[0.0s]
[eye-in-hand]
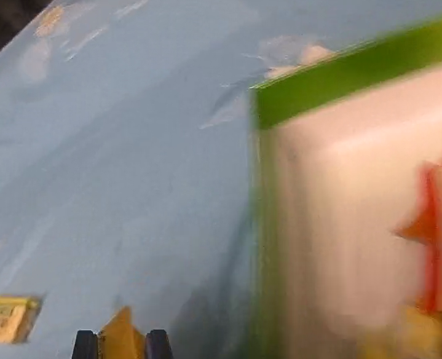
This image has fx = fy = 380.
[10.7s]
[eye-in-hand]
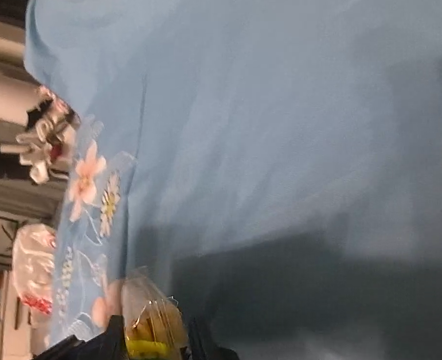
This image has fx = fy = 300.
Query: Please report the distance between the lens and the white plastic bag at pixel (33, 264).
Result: about 25.2 in
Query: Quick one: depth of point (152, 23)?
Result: about 13.6 in
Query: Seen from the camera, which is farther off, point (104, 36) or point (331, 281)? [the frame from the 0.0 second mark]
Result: point (104, 36)
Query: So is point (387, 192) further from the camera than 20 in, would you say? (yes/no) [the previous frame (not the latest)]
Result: no
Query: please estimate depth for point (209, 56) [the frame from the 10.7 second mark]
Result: about 9.5 in
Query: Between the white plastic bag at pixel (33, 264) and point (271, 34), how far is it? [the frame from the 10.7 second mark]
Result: about 29.4 in
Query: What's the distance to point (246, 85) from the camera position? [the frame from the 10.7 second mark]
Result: about 7.7 in
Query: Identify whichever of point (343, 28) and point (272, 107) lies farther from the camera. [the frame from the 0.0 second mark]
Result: point (343, 28)
